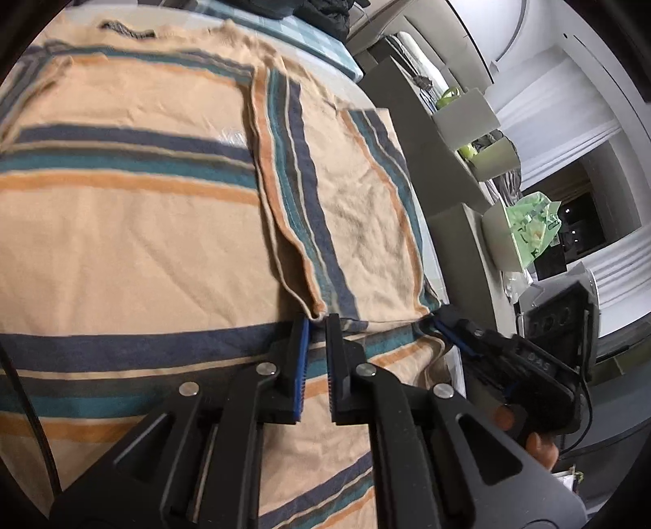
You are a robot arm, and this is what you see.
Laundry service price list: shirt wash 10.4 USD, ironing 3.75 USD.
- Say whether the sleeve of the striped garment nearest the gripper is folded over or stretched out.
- The sleeve is folded over onto the body of the garment.
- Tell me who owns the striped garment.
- I can't tell who owns the garment from the photo.
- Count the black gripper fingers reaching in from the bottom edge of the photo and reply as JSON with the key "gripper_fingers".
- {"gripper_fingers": 2}
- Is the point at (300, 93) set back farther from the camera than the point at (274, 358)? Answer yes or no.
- Yes
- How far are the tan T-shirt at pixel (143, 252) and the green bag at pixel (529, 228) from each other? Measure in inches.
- Straight line: 16.0 inches.
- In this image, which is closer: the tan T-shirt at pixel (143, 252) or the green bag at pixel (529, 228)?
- The closer one is the tan T-shirt.
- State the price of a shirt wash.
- A shirt wash costs 10.4 USD.
